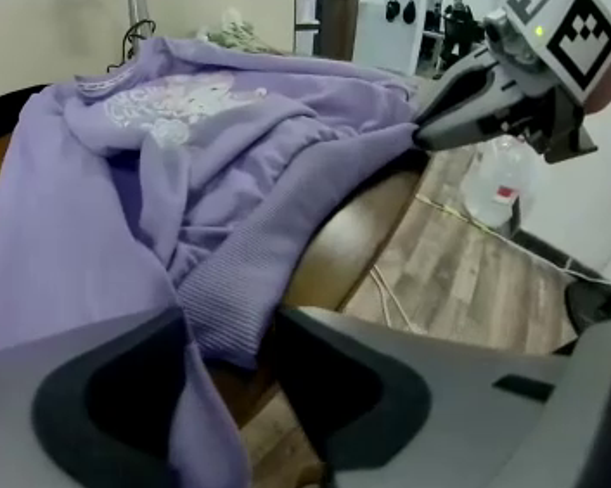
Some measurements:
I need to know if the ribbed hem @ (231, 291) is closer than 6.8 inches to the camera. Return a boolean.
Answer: True
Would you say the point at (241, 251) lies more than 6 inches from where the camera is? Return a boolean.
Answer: False
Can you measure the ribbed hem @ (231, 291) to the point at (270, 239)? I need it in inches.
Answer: ~1.3 inches
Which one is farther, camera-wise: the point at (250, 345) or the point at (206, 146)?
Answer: The point at (206, 146)
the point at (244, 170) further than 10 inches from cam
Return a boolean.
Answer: False
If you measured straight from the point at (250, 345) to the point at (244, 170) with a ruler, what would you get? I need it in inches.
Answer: ~3.6 inches
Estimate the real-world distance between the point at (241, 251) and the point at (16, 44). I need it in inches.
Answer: ~22.2 inches
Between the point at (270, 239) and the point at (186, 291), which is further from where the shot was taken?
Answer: The point at (270, 239)
